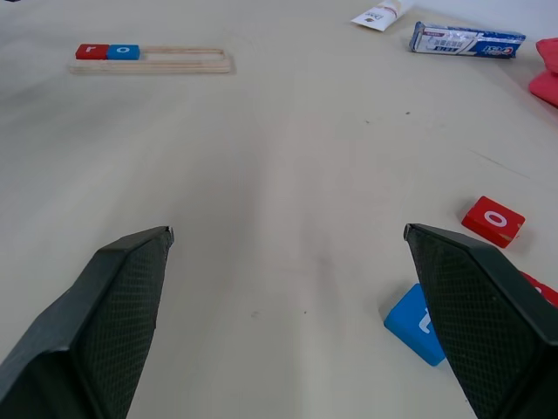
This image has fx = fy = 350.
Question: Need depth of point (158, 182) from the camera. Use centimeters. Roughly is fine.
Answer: about 25 cm

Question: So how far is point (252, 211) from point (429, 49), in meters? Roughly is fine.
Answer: about 0.38 m

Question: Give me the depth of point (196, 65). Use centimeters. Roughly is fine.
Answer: about 38 cm

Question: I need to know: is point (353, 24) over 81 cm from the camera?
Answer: no

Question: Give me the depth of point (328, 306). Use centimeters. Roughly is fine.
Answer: about 19 cm

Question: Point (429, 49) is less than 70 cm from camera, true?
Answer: yes

